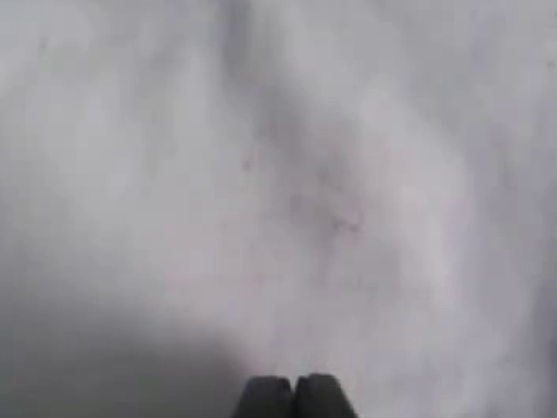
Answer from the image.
1. Could you estimate how far the point at (130,322) is from the camera, in centimetres? Roughly is fine.
13 centimetres
2. Any idea how far the point at (46,305) is from the point at (265,291), in centimetres? Roughly is fine.
4 centimetres
3. Measure the point at (2,352) to the point at (428,316), straight line. [centimetres] Roughly is fine.
7 centimetres
4. What's the distance from my viewpoint to the point at (428,316), in centimetres? Roughly is fine.
13 centimetres
